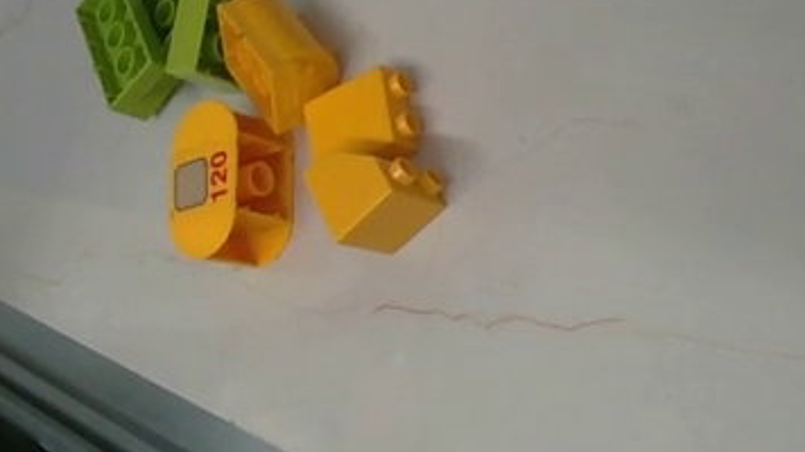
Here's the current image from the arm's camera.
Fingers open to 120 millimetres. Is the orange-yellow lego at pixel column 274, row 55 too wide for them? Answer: No
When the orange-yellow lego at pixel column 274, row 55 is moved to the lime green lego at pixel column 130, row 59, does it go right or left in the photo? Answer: left
